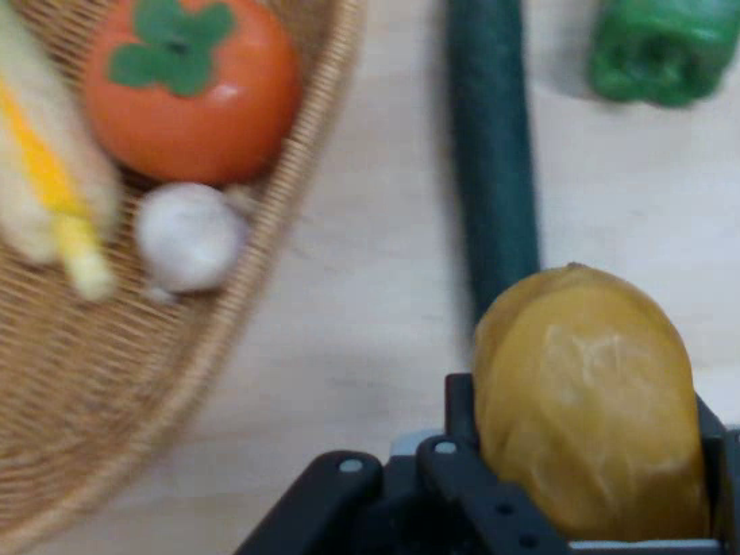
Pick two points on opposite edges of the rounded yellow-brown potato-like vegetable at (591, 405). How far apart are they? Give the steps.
True span ≈ 4.3 cm
Opposite edges: (475, 420), (695, 393)
Apparent span = √((695 - 475)² + (420 - 393)²) = 222 px
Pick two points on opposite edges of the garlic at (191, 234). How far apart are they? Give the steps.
True span ≈ 4.4 cm
Opposite edges: (181, 184), (203, 289)
Apparent span = √((203 - 181)² + (289 - 184)²) = 107 px
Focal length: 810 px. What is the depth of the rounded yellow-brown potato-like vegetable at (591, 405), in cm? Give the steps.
Distance = focal length · true span / apparent span = 810 · 4.3 / 222 = 15.7 cm
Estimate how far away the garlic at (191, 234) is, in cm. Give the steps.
Distance = focal length · true span / apparent span = 810 · 4.4 / 107 = 33.3 cm
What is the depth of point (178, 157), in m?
0.341
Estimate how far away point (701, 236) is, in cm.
37.6
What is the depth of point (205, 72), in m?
0.332
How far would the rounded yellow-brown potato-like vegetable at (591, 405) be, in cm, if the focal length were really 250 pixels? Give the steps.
Distance = focal length · true span / apparent span = 250 · 4.3 / 222 = 4.8 cm
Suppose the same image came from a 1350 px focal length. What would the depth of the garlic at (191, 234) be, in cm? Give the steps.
Distance = focal length · true span / apparent span = 1350 · 4.4 / 107 = 55.5 cm
